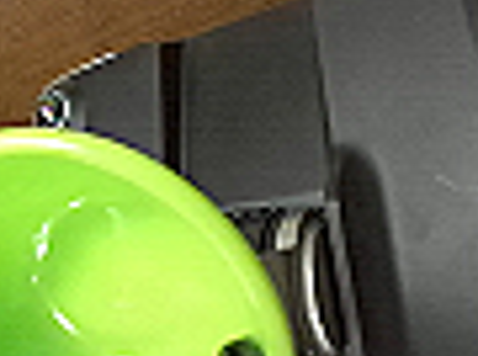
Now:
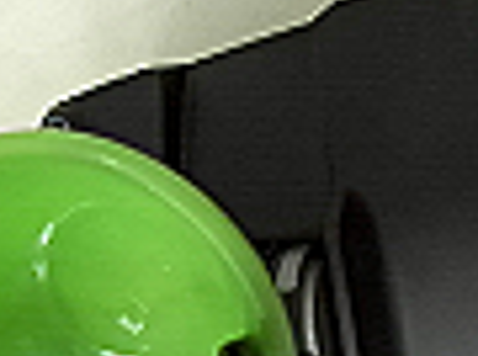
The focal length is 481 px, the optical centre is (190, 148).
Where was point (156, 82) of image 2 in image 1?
[155, 57]
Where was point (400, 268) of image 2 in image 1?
[401, 228]
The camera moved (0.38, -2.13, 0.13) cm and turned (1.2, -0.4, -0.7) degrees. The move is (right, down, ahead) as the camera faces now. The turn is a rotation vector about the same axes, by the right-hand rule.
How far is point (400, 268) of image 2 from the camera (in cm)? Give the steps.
In image 1: (401, 228)
Lens distortion: small
With the camera's turn undone = (401, 228) rotated by (-1.2, 0.4, 0.7) degrees = (405, 241)
Parallax in y = 241 - 268 = -27 px
Pixels from centre = 241 - 148 = 93 px
Depth = (focal length * move down - pixels from centre * move ahead) / parallax = (481 * (-2.13) - 93 * 0.13) / (-27) = (-1024.53 - 12.09) / (-27) = -1036.62 / (-27) = 38.4 cm
